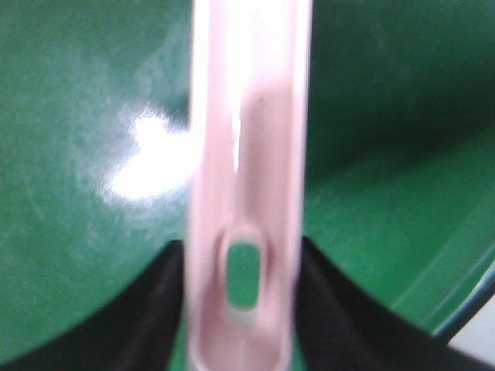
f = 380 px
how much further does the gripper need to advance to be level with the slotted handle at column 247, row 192 The remaining forward travel before the fingers are even with the slotted handle at column 247, row 192 is 0.9 cm.
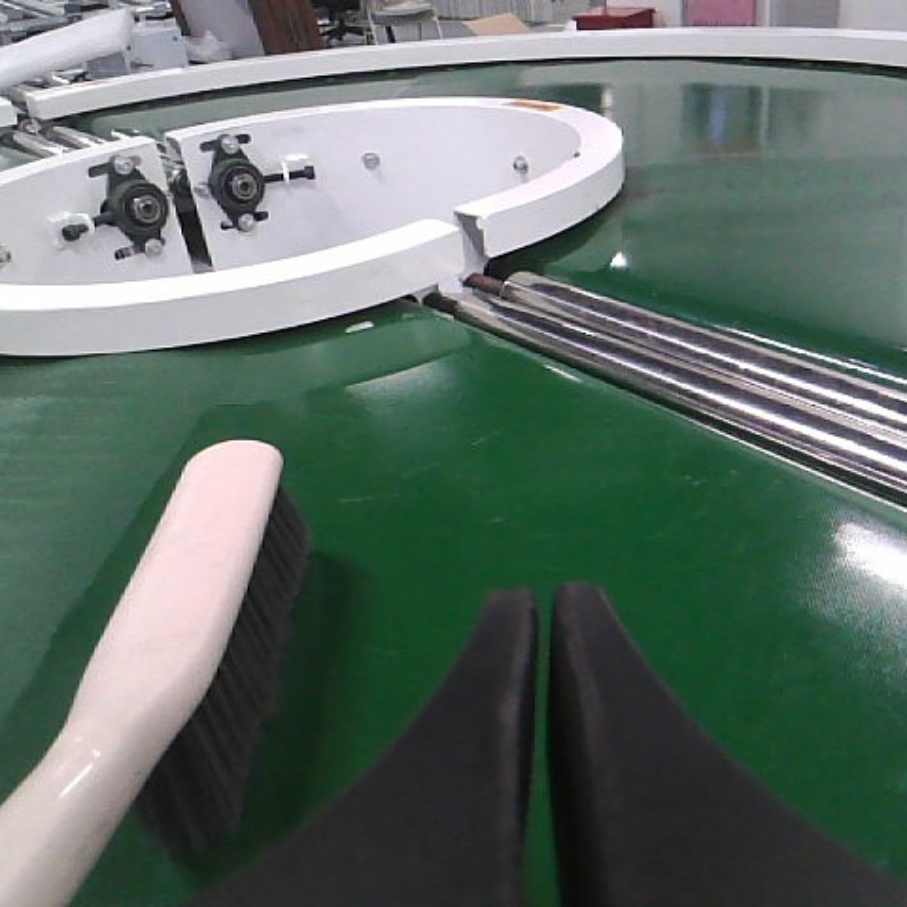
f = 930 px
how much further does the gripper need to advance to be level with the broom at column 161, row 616 The remaining forward travel before the fingers are even with the broom at column 161, row 616 is 13.3 cm.
